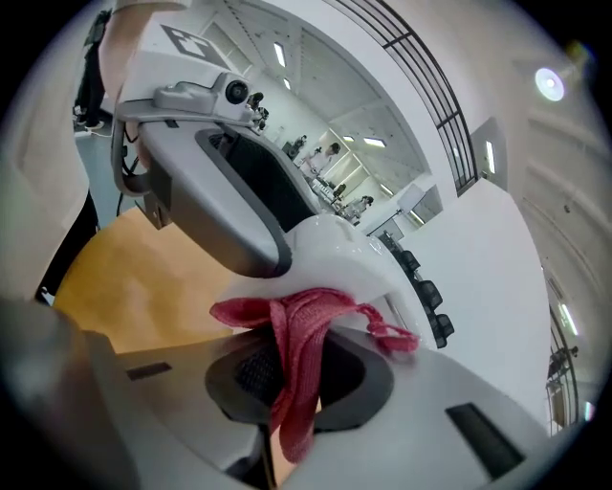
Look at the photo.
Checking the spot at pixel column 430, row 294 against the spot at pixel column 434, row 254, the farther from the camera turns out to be the spot at pixel column 434, row 254.
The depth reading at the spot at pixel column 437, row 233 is 2.38 meters.
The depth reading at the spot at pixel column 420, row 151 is 1.87 meters.
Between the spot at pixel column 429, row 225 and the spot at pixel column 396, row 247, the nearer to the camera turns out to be the spot at pixel column 396, row 247.
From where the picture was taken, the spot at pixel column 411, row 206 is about 1.83 meters away.
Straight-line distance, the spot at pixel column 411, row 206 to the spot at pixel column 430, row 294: 1.29 meters.
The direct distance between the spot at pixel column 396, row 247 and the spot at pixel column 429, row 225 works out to 1.39 meters.
